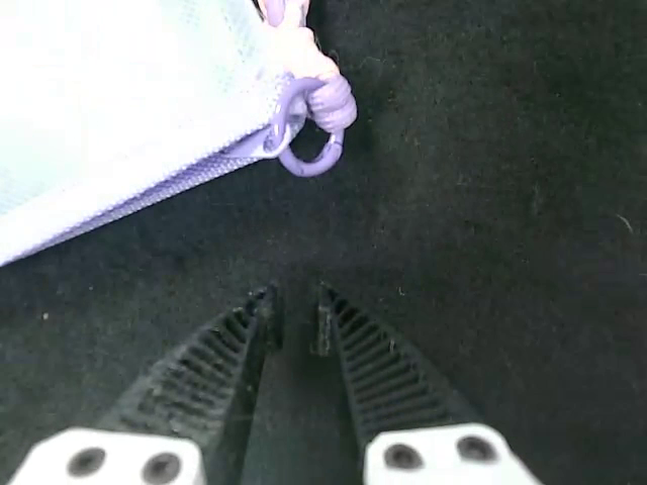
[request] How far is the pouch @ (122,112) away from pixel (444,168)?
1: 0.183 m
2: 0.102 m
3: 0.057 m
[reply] 2
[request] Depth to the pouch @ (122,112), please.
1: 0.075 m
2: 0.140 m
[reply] 2
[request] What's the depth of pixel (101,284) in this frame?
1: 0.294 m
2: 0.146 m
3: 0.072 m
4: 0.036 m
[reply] 2
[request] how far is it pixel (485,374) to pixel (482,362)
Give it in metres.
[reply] 0.004 m
